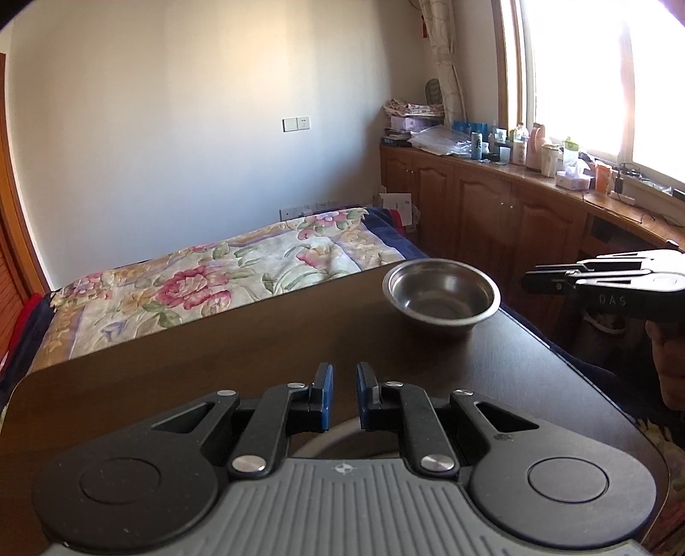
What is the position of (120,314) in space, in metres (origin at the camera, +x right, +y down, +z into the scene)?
(-0.746, 0.059, 0.870)

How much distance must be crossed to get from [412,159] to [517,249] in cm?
91.9

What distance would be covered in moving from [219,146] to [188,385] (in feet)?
6.069

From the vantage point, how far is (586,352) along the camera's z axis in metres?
1.161

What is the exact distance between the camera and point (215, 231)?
6.417 ft

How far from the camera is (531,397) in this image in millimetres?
257

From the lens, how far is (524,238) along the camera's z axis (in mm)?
1234

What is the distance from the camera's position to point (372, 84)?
1.857 meters

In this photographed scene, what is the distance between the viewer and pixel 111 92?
120.8 cm

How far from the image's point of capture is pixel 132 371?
307 mm

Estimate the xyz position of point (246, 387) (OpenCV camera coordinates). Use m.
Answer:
(-0.096, 0.088, 0.293)

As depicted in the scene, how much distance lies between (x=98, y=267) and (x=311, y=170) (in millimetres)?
1620

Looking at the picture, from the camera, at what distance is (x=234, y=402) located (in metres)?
0.090

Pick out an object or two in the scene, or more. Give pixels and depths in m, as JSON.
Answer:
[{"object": "dark wooden table", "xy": [214, 364], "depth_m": 0.319}, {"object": "steel bowl", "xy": [442, 295], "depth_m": 0.390}]

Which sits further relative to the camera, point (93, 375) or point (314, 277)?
point (314, 277)

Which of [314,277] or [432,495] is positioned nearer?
[432,495]

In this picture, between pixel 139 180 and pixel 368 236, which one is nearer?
pixel 368 236
